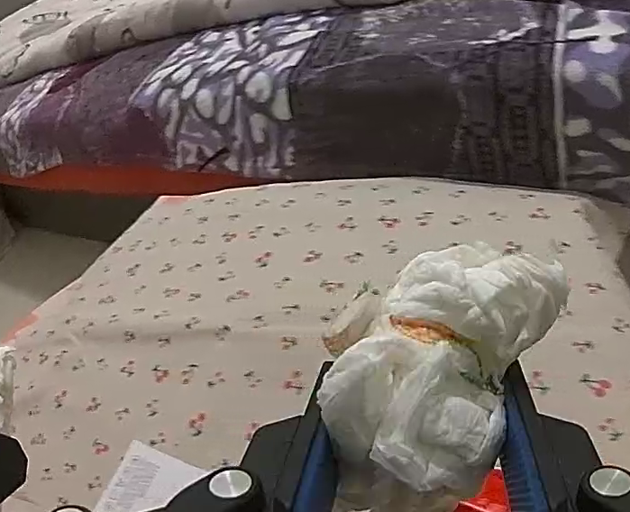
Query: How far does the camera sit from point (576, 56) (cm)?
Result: about 39.2 cm
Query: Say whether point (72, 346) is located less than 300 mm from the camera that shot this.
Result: nope
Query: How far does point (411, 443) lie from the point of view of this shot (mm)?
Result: about 91 mm
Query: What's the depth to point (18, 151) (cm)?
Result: about 104.3 cm
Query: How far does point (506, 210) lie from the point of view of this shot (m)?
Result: about 0.410 m
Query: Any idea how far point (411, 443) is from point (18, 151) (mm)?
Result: about 1179 mm
